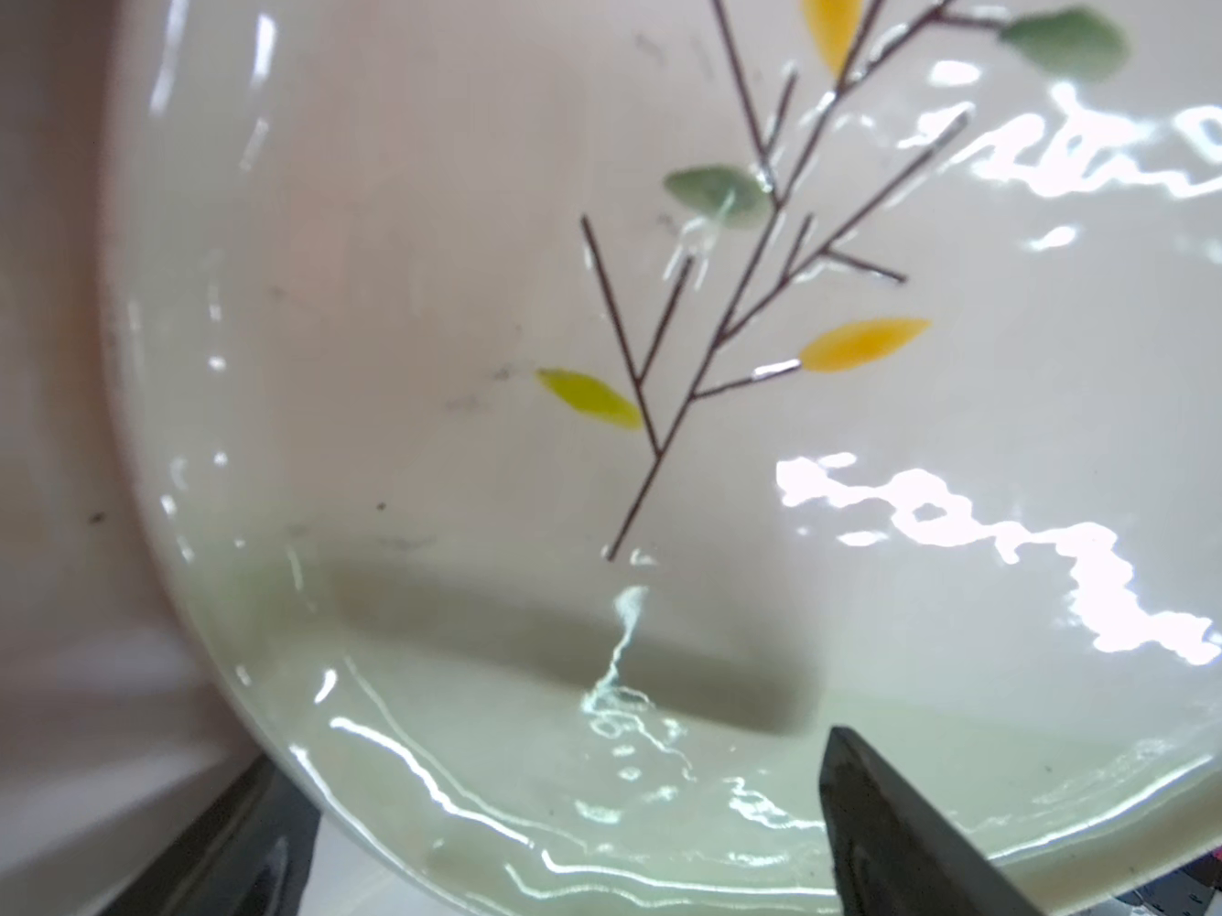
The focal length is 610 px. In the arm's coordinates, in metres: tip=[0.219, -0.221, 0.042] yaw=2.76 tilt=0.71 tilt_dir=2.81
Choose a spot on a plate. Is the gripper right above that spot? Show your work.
Plate: at (593, 502)
Going straight down, the gripper lands at: (573, 754)
Offset right in the image: about 0.003 m
Offset up in the image: about 0.042 m
Image right, in the arm's axes = (cos(yaw), sin(yaw)) = (cos(2.76), sin(2.76)) = (-0.928, 0.372)
Image up, in the arm's axes = (-sin(yaw), cos(yaw)) = (-0.372, -0.928)
Move = offset right * image right + offset up * image up = 0.003 * (-0.928, 0.372) + 0.042 * (-0.372, -0.928) = (-0.018, -0.038) m
Target = tip + move = (0.219, -0.221) + (-0.018, -0.038) = (0.201, -0.259) m
Length of the move = sqrt((-0.018)^2 + (-0.038)^2) = 0.042 m
Lined up (within 0.02 m)? 0.042 >= 0.02, so no
